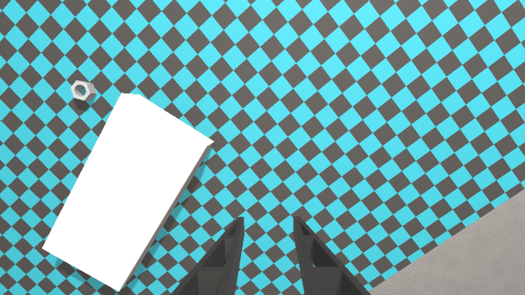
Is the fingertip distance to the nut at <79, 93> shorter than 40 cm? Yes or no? yes
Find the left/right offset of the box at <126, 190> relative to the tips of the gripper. left 12.4 cm
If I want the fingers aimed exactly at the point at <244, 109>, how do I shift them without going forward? left 2.2 cm, then up 5.8 cm
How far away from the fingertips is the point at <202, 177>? 13.1 cm
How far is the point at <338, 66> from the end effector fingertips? 15.9 cm
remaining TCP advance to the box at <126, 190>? 8.5 cm
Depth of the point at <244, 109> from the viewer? 22.3 cm
